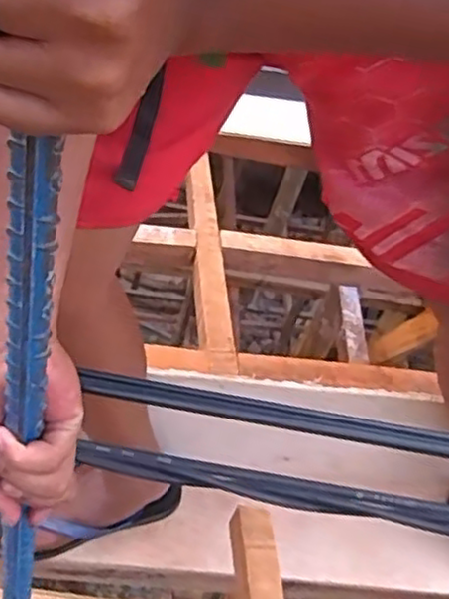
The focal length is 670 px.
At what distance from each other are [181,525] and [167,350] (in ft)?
0.813

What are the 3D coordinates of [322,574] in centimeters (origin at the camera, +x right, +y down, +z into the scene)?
(12.1, 35.7, 100.5)

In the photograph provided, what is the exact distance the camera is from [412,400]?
95.5 centimetres

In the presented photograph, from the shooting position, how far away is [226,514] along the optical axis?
3.329ft

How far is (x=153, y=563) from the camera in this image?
958mm

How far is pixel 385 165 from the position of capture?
23.08 inches

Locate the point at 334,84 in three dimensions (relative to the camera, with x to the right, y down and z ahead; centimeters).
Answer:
(8.6, -17.0, 52.9)

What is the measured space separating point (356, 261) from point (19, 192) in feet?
2.864

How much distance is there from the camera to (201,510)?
100.9cm

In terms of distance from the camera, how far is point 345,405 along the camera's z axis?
0.938 meters

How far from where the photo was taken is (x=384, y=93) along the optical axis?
528 mm

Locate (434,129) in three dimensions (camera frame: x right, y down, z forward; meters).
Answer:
(0.163, -0.137, 0.548)

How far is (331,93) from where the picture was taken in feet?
1.768

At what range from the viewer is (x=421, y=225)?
0.618 metres
